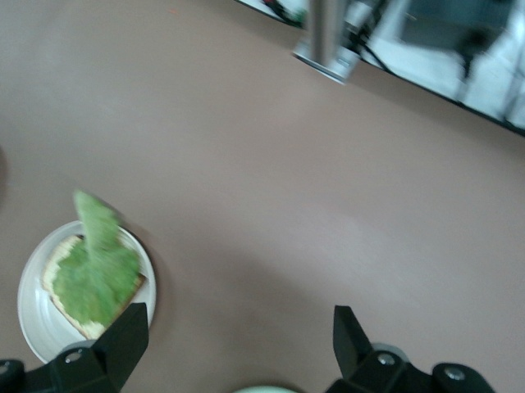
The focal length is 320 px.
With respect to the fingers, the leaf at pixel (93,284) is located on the left.
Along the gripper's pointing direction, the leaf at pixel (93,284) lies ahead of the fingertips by 0.246 m.
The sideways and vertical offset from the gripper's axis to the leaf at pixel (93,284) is 0.212 m to the left and 0.084 m down.
